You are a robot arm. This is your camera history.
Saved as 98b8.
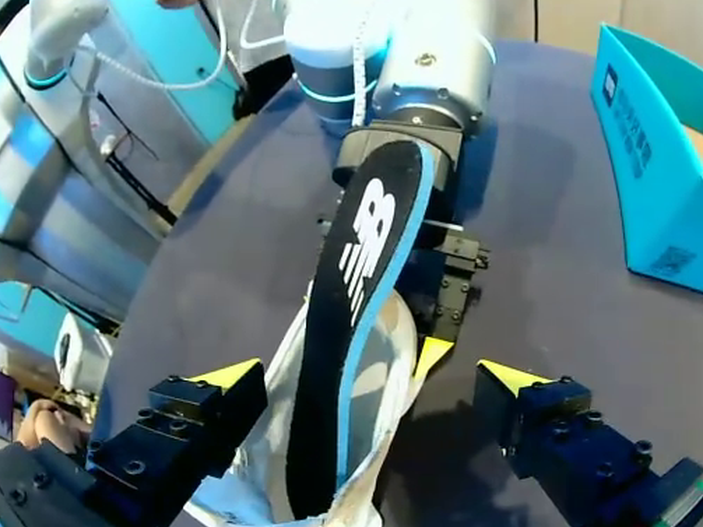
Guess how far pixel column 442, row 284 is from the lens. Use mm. 196 mm
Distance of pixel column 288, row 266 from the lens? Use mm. 325 mm
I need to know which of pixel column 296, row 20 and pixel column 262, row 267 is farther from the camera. pixel column 262, row 267
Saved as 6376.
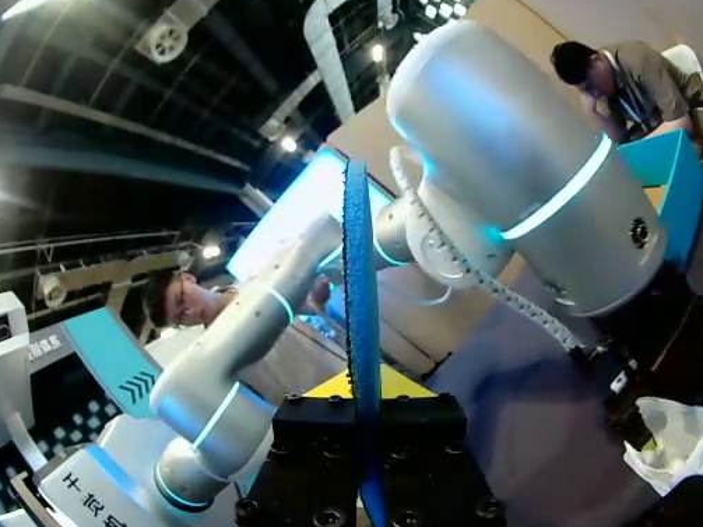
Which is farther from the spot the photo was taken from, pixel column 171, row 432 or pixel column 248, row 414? pixel column 171, row 432
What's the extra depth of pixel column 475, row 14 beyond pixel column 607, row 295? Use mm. 1511 mm
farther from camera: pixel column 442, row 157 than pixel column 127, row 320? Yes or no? no
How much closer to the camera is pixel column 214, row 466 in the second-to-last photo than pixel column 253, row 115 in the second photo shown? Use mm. 5409 mm
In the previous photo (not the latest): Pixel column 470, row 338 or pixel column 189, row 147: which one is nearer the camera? pixel column 470, row 338
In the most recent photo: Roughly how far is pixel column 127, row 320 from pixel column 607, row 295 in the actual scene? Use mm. 8059 mm
